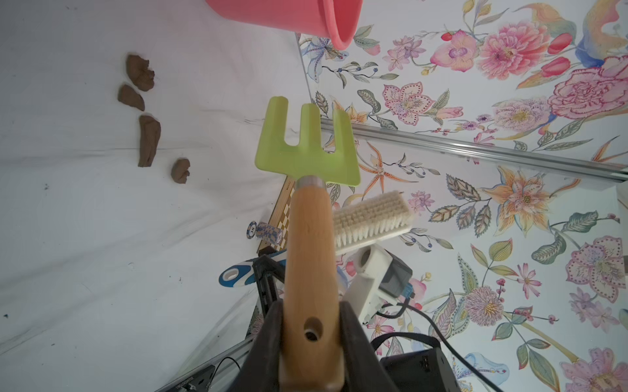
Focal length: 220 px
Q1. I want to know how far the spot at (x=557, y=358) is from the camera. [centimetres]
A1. 55.7 cm.

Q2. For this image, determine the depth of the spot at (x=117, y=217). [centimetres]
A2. That's 23.6 cm.

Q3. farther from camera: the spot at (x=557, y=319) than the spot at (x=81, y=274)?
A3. Yes.

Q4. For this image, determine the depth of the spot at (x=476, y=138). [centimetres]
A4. About 71.8 cm.

